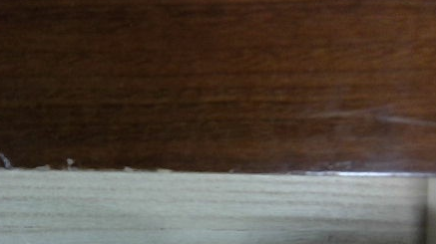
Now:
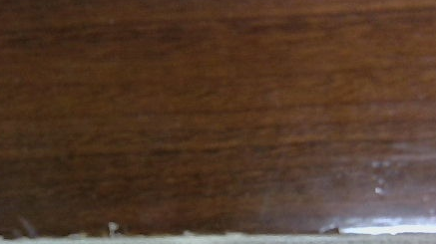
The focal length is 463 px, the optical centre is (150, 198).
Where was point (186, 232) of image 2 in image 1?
[126, 168]
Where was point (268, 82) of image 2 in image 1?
[192, 54]
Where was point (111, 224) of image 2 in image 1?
[68, 160]
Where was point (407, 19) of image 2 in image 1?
[302, 8]
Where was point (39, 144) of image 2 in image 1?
[14, 97]
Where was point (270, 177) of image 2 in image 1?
[192, 128]
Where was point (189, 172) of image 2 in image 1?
[129, 122]
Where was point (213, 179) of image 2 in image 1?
[147, 128]
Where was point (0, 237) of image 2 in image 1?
out of view
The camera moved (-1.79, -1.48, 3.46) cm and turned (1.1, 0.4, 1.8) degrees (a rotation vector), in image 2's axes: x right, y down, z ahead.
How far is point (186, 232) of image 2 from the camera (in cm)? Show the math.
Match in image 1: (126, 168)
Lens distortion: small
Without the rotation = (126, 168) rotated by (-1.1, -0.4, -1.8) degrees = (122, 178)
Disparity in x = 122 - 186 = -64 px
Pixels from centre = 122 - 150 = -28 px
Depth = (focal length × move right - pixels from centre × move ahead) / disparity = (463 × (-1.79) - (-28) × 3.46) / (-64) = (-828.77 - (-96.88)) / (-64) = -731.89 / (-64) = 11.4 cm
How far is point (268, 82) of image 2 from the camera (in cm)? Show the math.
Match in image 1: (192, 54)
Lens distortion: small
Without the rotation = (192, 54) rotated by (-1.1, -0.4, -1.8) degrees = (184, 63)
Disparity in x = 184 - 268 = -84 px
Pixels from centre = 184 - 150 = 34 px
Depth = (focal length × move right - pixels from centre × move ahead) / disparity = (463 × (-1.79) - 34 × 3.46) / (-84) = (-828.77 - 117.64) / (-84) = -946.41 / (-84) = 11.3 cm
